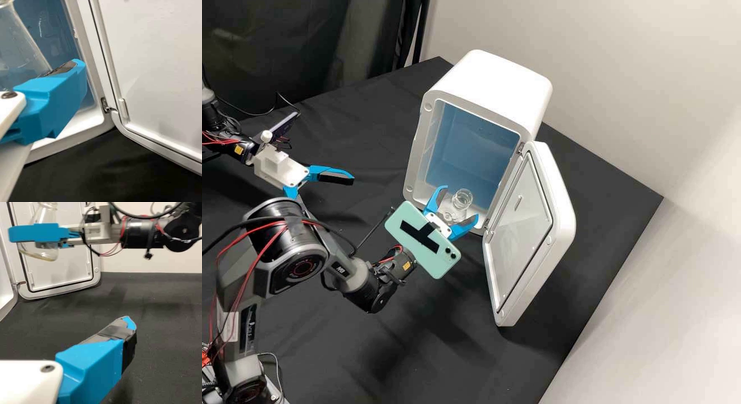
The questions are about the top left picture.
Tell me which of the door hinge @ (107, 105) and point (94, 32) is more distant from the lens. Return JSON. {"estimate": "door hinge @ (107, 105)"}
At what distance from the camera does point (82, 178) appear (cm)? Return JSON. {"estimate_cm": 28.4}
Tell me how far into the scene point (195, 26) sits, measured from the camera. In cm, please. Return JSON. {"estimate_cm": 15.4}
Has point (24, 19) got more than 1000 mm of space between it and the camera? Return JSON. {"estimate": false}
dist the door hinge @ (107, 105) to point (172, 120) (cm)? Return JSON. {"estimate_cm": 13.2}
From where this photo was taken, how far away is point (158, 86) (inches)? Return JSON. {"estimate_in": 8.5}
